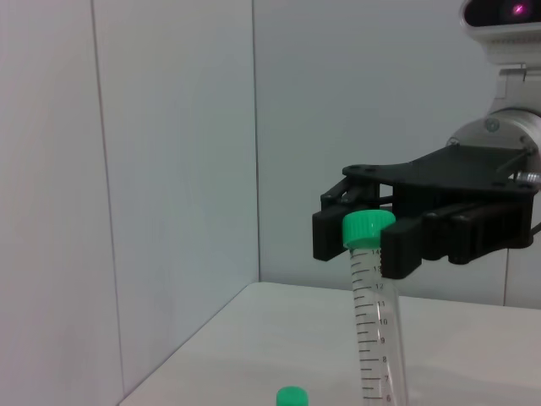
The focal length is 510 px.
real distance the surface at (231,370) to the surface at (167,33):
15.1 inches
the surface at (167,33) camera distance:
22.3 inches
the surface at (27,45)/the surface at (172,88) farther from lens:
the surface at (172,88)
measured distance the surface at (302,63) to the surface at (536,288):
18.8 inches
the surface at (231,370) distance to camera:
23.3 inches
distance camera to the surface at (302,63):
30.8 inches
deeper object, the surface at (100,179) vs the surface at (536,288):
the surface at (536,288)
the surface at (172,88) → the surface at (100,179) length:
6.2 inches
